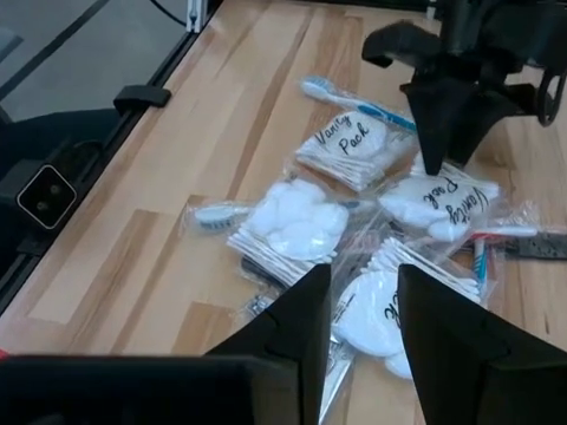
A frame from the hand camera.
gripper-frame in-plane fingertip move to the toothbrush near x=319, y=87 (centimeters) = 2 to the left and 4 up
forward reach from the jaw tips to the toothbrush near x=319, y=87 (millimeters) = 355
